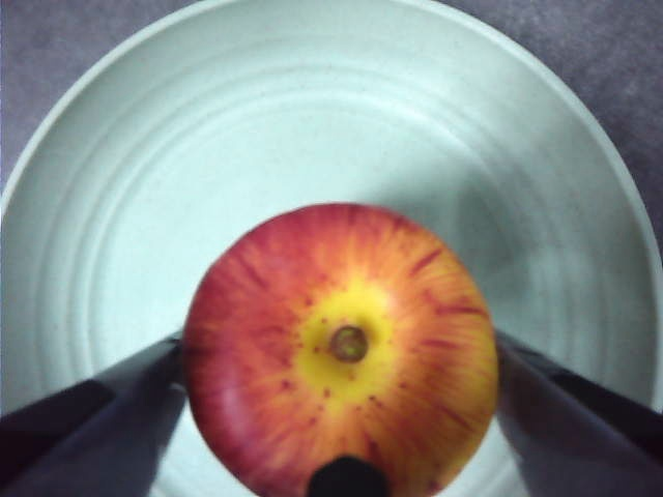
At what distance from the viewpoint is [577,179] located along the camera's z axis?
13.9 centimetres

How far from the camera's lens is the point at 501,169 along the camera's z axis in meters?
0.149

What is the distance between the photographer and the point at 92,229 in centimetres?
15.3

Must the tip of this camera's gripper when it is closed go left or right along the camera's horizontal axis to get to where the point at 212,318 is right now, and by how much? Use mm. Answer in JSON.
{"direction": "left", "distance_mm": 25}

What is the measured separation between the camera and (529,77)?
129 mm

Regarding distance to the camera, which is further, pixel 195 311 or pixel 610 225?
pixel 610 225

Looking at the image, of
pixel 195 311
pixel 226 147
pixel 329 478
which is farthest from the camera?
pixel 226 147

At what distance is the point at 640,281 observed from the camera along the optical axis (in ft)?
0.459

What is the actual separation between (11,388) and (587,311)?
0.179m

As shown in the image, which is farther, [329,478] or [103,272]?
[103,272]

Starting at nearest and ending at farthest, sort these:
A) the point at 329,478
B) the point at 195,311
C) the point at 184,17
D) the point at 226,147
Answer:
the point at 329,478 < the point at 195,311 < the point at 184,17 < the point at 226,147

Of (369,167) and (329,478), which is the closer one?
(329,478)

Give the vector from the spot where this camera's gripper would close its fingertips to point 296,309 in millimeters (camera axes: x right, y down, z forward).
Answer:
(-8, -14, -44)

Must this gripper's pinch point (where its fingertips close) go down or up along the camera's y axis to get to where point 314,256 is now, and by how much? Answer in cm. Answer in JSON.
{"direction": "up", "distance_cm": 2.4}

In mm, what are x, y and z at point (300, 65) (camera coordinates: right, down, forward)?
(-12, -58, 150)

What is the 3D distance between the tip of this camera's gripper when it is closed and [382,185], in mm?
52

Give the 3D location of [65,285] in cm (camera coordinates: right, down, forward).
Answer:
(-8.9, 1.2, 15.2)

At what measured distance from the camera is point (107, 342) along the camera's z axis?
0.155 meters

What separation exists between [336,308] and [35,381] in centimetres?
11.6

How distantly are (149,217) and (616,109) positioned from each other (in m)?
0.154

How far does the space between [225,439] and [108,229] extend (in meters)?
0.094

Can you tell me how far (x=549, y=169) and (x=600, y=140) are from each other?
18 mm

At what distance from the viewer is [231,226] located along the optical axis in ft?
0.515

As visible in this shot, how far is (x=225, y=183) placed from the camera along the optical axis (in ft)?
0.516

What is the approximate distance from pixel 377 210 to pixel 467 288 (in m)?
0.024

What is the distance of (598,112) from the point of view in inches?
5.82

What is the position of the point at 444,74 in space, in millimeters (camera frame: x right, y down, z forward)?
(31, -52, 140)
